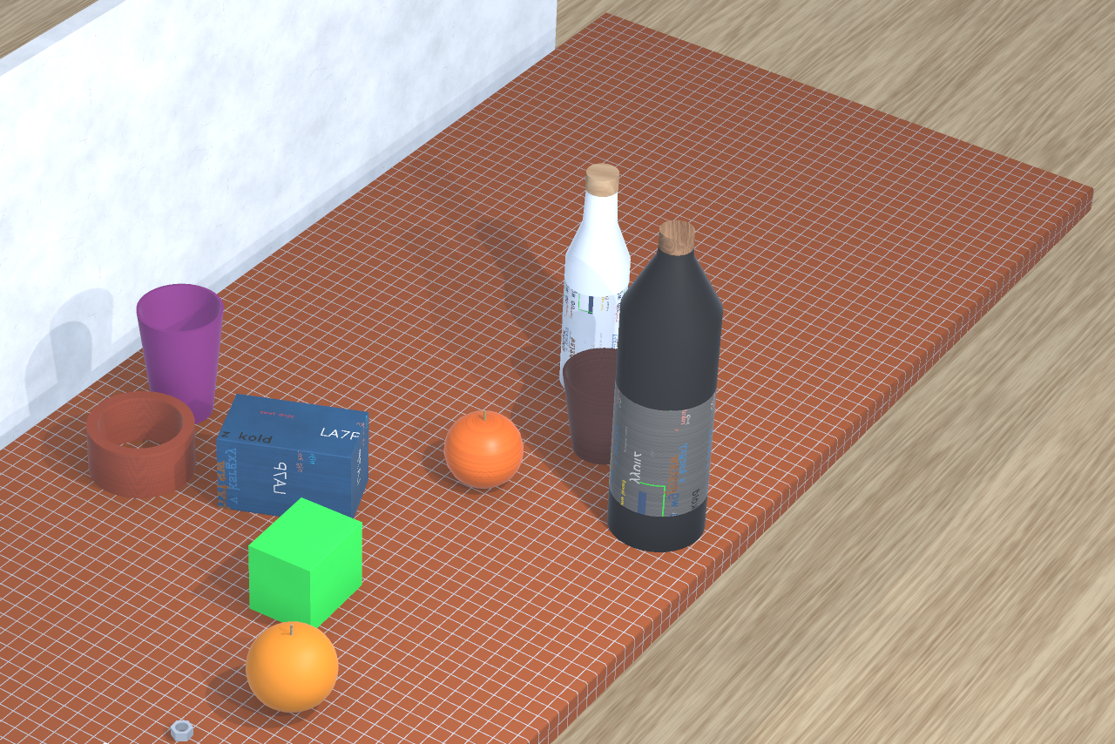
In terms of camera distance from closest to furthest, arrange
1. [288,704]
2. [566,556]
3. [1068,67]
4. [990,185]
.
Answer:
[288,704] → [566,556] → [990,185] → [1068,67]

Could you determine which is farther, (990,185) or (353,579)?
(990,185)

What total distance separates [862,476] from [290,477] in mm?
1295

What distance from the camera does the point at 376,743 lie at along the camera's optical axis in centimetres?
264.6

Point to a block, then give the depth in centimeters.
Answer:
(305, 564), 271.8 centimeters

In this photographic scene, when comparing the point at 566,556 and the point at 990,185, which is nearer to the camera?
the point at 566,556

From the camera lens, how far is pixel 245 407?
2882 mm

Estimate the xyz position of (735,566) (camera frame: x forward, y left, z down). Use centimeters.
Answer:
(384.2, -21.1, 23.1)

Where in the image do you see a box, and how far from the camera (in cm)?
(291, 456), 283.9 cm

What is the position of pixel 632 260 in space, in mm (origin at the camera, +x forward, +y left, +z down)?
(3236, -75, -111)

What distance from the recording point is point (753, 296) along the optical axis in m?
3.19

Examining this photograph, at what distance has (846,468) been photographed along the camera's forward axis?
4008 mm

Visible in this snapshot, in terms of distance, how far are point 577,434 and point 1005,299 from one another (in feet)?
4.92

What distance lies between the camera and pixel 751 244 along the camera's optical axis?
3269mm

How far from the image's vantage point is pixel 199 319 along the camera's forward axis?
2985 millimetres

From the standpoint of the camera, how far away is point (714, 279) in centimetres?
321.5

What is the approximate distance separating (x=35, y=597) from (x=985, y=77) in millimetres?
2375

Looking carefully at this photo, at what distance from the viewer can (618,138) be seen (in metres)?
3.42

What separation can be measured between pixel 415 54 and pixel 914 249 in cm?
58.8
